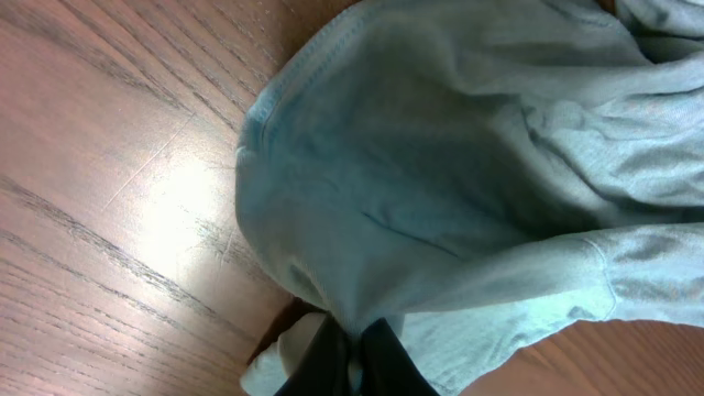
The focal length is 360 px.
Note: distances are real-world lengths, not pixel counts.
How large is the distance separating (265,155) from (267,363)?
0.11 m

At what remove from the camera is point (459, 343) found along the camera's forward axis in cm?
20.2

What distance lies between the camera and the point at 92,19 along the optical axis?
0.393 feet

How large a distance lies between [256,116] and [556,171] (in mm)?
135

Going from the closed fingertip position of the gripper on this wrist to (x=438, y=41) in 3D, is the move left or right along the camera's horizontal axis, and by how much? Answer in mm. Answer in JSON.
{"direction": "right", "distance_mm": 33}

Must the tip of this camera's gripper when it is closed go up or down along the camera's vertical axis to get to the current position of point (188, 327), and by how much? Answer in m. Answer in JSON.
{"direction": "down", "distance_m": 0.028}

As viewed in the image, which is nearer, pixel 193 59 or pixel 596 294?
pixel 193 59

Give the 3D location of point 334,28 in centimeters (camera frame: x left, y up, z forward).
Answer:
(0.7, 6.3, 13.2)

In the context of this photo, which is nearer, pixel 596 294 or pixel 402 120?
pixel 402 120

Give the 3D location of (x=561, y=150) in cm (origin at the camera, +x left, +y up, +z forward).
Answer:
(-9.4, 2.2, 16.2)

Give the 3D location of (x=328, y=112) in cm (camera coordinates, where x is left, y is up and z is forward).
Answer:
(1.1, 3.5, 14.4)

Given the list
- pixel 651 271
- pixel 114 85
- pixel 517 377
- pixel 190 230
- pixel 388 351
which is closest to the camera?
pixel 388 351

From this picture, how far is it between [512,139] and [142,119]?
150 mm

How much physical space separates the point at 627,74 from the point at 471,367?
0.17 metres

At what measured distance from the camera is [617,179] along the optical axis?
0.558 ft

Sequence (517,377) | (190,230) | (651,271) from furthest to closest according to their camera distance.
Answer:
(517,377) → (651,271) → (190,230)

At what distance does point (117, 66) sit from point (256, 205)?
71 mm

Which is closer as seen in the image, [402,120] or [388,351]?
[388,351]

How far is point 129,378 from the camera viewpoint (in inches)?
6.82

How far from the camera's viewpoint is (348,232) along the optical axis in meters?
0.15

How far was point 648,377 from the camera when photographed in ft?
0.82

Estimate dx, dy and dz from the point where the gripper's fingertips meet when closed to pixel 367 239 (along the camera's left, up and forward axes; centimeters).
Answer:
(-0.7, 1.6, 6.2)

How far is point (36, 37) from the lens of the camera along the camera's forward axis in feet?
0.39

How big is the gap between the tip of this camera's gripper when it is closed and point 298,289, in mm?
72

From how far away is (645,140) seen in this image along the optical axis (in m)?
0.16

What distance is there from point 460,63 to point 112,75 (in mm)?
129

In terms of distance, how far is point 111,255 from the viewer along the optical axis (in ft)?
0.49
